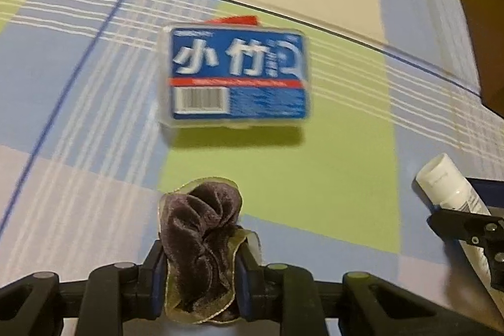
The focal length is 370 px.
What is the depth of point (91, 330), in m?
0.068
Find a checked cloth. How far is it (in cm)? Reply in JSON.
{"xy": [13, 192], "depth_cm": 18.2}
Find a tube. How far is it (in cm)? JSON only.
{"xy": [444, 178], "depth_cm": 20.1}
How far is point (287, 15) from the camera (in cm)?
27.9
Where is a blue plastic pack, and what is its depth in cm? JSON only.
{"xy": [236, 74], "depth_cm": 18.8}
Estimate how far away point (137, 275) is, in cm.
10.7
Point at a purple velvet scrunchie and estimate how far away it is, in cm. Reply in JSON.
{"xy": [202, 232], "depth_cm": 14.4}
